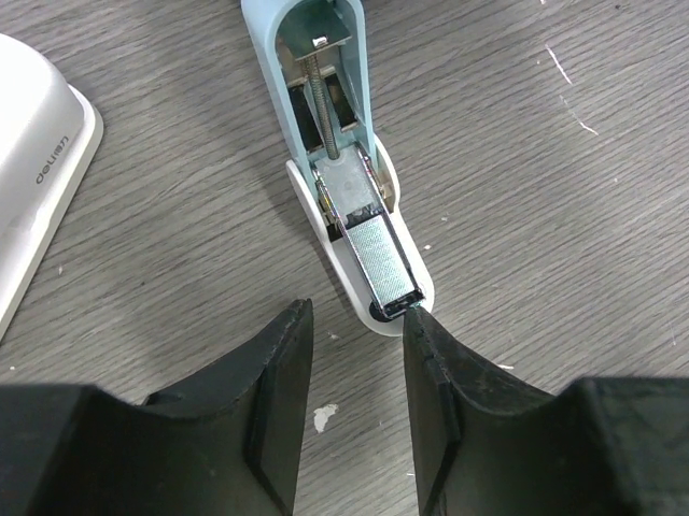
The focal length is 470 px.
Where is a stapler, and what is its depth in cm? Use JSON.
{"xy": [308, 34], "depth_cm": 9.4}
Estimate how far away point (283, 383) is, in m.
0.10
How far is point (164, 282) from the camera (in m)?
0.15
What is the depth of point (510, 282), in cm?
16.7
